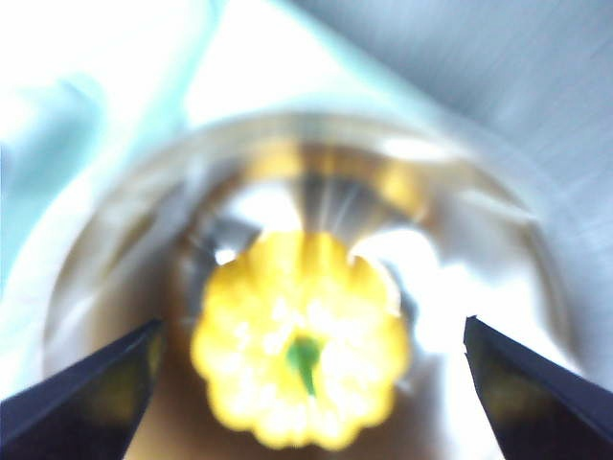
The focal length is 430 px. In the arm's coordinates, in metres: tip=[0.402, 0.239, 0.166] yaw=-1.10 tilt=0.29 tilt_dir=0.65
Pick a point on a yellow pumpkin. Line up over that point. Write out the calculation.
Yellow pumpkin: at (302, 334)
Going straight down, the gripper lands at: (320, 308)
Offset right in the picture ≈ -0.006 m
Offset up in the picture ≈ -0.009 m
Picture right, in the arm's axes = (cos(yaw), sin(yaw)) = (cos(-1.10), sin(-1.10)) = (0.454, -0.891)
Picture up, in the arm's axes = (-sin(yaw), cos(yaw)) = (0.891, 0.454)
Move = offset right × picture right + offset up × picture up = -0.006 × (0.454, -0.891) + (-0.009) × (0.891, 0.454) = (-0.011, 0.001) m
Target = tip + move = (0.402, 0.239) + (-0.011, 0.001) = (0.391, 0.240) m
Length of the move = √((-0.011)² + 0.001²) = 0.011 m
Already lined up (within 0.02 m)? 0.011 < 0.02, so yes
